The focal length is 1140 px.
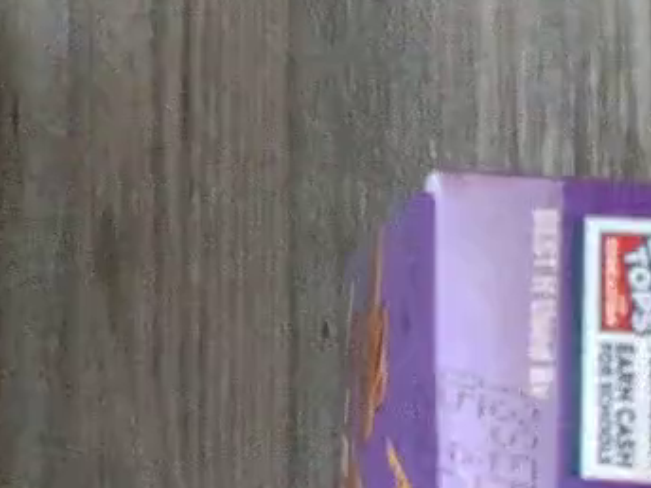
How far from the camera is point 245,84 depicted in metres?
0.512

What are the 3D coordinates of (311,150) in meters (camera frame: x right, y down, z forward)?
(-0.006, -0.042, 0.505)

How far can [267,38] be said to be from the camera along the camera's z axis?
513 millimetres

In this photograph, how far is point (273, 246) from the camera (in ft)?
1.644

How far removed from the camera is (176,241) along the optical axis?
1.661ft

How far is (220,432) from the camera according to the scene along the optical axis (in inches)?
19.42

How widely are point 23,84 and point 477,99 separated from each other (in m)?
0.208

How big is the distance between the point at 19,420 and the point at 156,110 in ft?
0.497

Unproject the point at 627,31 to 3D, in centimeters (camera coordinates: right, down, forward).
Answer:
(12.9, -9.1, 49.6)

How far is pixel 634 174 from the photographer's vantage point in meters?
0.487

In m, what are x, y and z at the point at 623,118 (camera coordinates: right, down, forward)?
(0.127, -0.053, 0.491)

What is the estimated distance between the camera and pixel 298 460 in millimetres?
488

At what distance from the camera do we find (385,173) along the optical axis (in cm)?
50.0

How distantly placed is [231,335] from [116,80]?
5.08 inches

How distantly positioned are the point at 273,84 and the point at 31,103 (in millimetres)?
113

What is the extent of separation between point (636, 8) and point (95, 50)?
0.790 ft

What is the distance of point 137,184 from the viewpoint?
512mm

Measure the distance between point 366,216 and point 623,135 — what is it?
114mm
